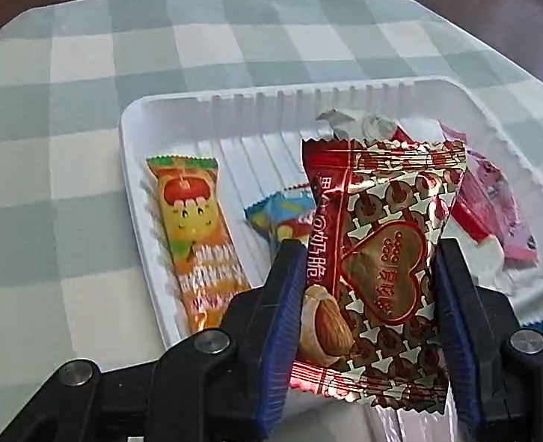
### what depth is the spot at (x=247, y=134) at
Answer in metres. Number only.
0.320

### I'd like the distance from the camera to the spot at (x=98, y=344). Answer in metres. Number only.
0.228

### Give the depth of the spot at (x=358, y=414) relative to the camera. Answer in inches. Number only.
8.9

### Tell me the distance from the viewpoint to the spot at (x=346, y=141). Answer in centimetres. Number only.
12.8

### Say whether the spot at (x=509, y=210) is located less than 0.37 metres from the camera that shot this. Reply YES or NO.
YES

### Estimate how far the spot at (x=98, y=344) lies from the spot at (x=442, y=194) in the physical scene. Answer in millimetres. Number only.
191

